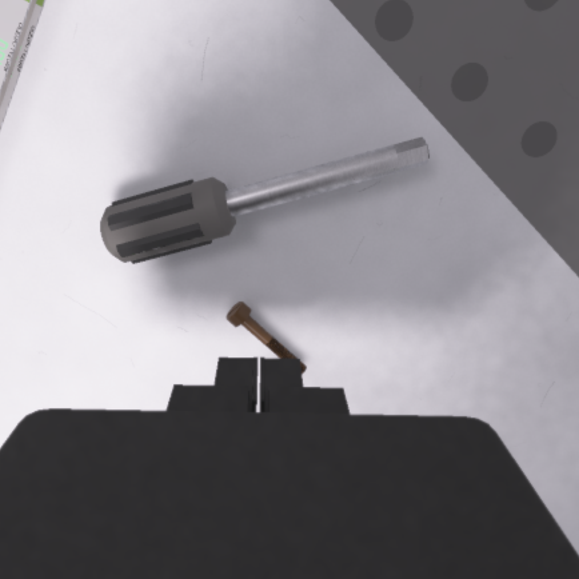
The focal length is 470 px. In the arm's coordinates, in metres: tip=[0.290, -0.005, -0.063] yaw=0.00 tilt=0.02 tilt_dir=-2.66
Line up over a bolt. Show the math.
Bolt: pixel (258, 331)
Going straight down, the gripper lands at: (260, 334)
Gap right in the image ≈ -0.001 m
Gap up in the image ≈ 0.001 m
Image right, in the arm's axes = (cos(yaw), sin(yaw)) = (cos(0.00), sin(0.00)) = (1.000, 0.000)
Image up, in the arm's axes = (-sin(yaw), cos(yaw)) = (0.000, 1.000)
Move = gap right × image right + gap up × image up = -0.001 × (1.000, 0.000) + 0.001 × (0.000, 1.000) = (-0.001, 0.001) m
Target = tip + move = (0.290, -0.005) + (-0.001, 0.001) = (0.289, -0.004) m
Distance to move = √((-0.001)² + 0.001²) = 0.001 m
Already lined up (within 0.02 m)? 0.001 < 0.02, so yes
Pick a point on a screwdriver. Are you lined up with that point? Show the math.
Screwdriver: pixel (218, 206)
Going straight down, the gripper lands at: (260, 334)
Gap right in the image ≈ -0.015 m
Gap up in the image ≈ 0.054 m
Image right, in the arm's axes = (cos(yaw), sin(yaw)) = (cos(0.00), sin(0.00)) = (1.000, 0.000)
Image up, in the arm's axes = (-sin(yaw), cos(yaw)) = (0.000, 1.000)
Move = gap right × image right + gap up × image up = -0.015 × (1.000, 0.000) + 0.054 × (0.000, 1.000) = (-0.015, 0.054) m
Target = tip + move = (0.290, -0.005) + (-0.015, 0.054) = (0.275, 0.049) m
Distance to move = √((-0.015)² + 0.054²) = 0.056 m
Lined up (within 0.02 m)? 0.056 ≥ 0.02, so no
